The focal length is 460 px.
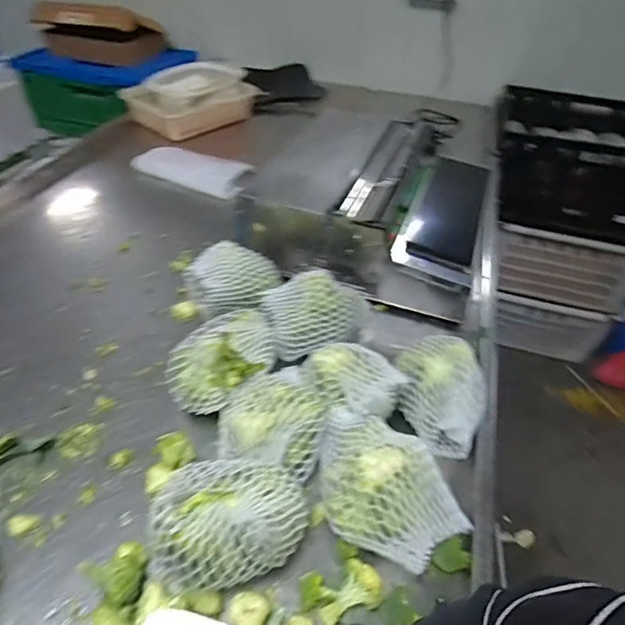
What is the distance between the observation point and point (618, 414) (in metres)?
1.671

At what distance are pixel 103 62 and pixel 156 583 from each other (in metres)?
1.700

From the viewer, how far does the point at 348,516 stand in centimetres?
51.1

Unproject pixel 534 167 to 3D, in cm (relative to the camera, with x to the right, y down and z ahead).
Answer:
(67.6, -44.0, 140.2)

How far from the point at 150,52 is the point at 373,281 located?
1315mm

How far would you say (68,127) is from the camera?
5.603ft

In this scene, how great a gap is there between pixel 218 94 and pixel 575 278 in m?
1.293

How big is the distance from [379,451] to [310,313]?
0.242 meters

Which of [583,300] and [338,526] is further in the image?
[583,300]

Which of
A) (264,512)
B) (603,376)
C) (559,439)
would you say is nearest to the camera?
(264,512)

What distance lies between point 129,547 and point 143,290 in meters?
0.492

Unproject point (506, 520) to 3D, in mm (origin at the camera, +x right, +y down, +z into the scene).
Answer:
(566, 608, 1348)

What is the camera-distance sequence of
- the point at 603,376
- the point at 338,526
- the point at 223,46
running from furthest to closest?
the point at 223,46 → the point at 603,376 → the point at 338,526

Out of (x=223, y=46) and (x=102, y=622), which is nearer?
(x=102, y=622)

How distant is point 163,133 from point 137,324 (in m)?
0.709

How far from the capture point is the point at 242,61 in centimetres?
209.0

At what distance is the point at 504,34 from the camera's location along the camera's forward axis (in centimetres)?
133.0

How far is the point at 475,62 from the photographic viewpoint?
1.422 meters

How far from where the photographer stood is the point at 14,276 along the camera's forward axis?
2.708 feet

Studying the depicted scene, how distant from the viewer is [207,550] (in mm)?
445

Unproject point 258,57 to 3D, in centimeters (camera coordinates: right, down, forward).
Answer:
(-24.1, -113.8, 205.7)

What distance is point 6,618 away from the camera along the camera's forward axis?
0.484 m

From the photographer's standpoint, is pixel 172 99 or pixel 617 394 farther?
pixel 617 394
